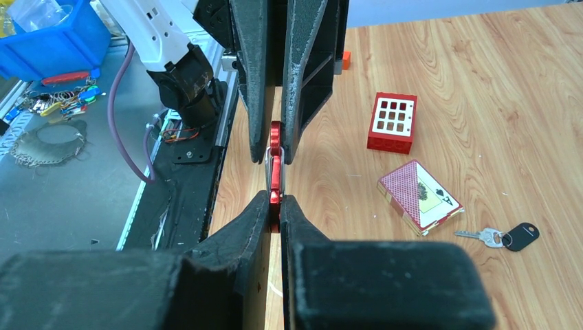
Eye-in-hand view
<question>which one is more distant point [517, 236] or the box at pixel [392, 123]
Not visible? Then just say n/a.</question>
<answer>Between point [517, 236] and the box at pixel [392, 123], the greater distance from the camera belongs to the box at pixel [392, 123].</answer>
